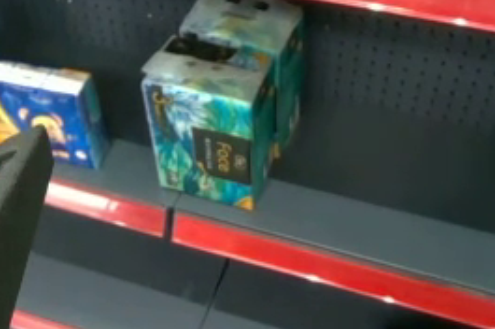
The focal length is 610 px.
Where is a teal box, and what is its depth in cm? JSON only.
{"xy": [210, 85], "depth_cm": 66.7}
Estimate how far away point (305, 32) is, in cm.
84.7
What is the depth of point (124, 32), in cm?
95.1
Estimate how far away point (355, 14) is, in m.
0.81
